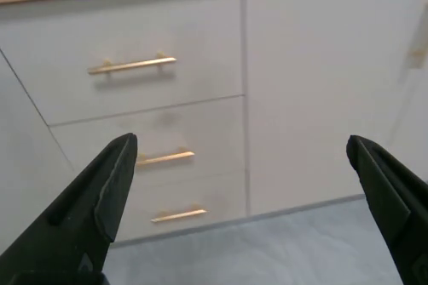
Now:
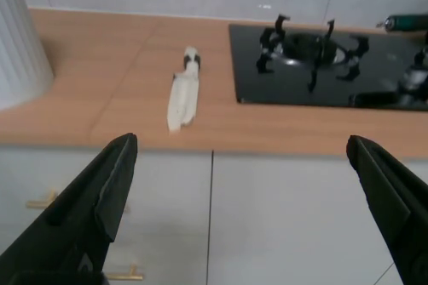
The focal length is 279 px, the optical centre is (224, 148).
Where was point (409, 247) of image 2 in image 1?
on the gripper
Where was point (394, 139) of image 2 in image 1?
out of view
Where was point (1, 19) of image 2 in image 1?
out of view
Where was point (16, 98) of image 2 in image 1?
out of view
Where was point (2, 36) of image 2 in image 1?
out of view
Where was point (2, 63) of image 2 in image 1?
out of view
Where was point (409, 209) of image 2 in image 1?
on the gripper
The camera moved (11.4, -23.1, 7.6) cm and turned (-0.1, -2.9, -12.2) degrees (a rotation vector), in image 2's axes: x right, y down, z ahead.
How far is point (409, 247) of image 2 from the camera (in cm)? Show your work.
Match in image 1: it moves with the camera, so can't triangulate
Depth by eye: about 8.5 cm
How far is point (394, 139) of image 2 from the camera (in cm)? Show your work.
Match in image 1: out of view, so can't triangulate
Depth by eye: about 40.7 cm
